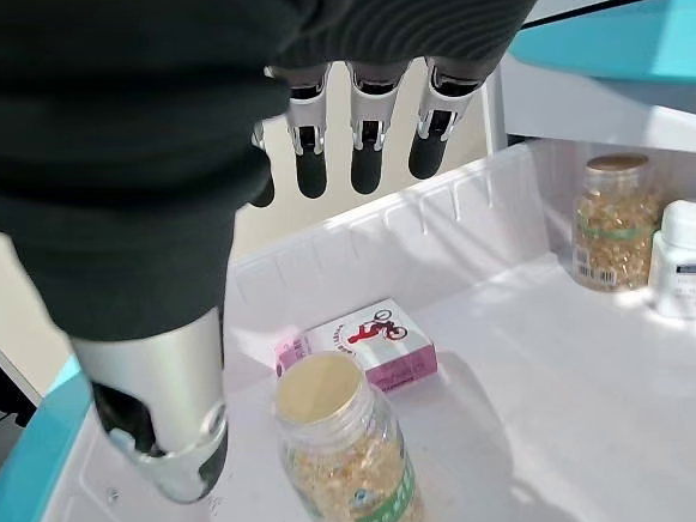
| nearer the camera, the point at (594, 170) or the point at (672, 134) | The point at (672, 134) |
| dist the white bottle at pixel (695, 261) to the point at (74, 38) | 30 centimeters |
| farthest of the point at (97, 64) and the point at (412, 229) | The point at (412, 229) |
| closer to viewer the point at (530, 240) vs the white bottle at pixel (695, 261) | The white bottle at pixel (695, 261) |
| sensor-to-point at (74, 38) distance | 4 centimeters |
